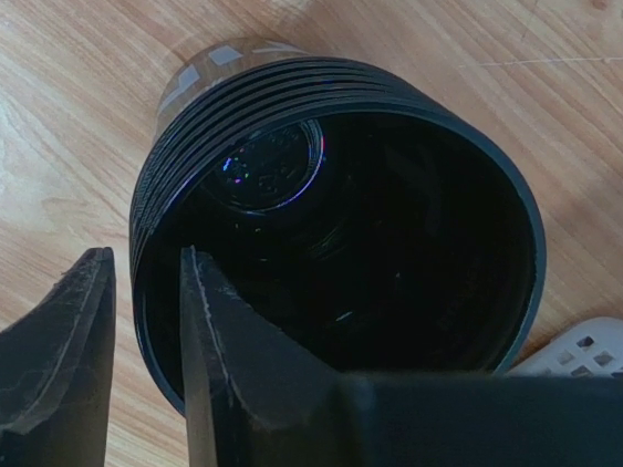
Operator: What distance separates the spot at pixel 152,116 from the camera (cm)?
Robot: 26.1 cm
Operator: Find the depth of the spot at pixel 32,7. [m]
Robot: 0.231 m
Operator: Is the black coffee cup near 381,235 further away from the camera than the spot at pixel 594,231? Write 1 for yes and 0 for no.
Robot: 0
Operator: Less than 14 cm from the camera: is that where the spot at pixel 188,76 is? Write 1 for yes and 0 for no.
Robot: 0
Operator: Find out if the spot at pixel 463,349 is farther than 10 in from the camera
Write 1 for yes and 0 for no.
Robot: 0
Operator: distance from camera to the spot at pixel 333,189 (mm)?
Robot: 246 mm
